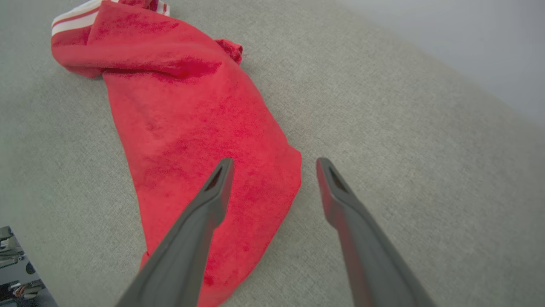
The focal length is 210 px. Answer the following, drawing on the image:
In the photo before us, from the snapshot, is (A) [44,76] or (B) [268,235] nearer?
(B) [268,235]

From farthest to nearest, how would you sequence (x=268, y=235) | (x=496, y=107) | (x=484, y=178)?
1. (x=496, y=107)
2. (x=484, y=178)
3. (x=268, y=235)

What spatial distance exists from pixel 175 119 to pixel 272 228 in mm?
120

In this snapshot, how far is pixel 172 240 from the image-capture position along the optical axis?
64 millimetres

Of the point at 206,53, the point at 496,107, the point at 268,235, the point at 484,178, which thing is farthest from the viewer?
the point at 496,107

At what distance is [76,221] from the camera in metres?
0.194

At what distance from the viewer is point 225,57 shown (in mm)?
177

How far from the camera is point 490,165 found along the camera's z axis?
0.685ft

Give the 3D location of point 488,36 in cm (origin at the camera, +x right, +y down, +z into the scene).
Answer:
(36.5, -19.3, 32.8)

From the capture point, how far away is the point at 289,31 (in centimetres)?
27.0

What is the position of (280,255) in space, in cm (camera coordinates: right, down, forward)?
(0.8, 8.7, 17.4)

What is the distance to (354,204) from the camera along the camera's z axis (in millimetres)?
78

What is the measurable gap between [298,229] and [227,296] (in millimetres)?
75

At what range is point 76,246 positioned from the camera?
0.614 ft

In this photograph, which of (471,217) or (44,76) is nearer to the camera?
(471,217)

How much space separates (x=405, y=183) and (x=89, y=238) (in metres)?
0.304

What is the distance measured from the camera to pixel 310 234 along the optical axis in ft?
0.589

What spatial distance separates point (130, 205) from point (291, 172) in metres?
0.157

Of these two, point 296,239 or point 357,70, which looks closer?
point 296,239

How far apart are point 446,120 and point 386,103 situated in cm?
7.0

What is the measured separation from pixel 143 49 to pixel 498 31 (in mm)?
515

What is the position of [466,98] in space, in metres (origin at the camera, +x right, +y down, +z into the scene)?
(0.238, -0.065, 0.246)

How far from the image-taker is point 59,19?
0.218 metres
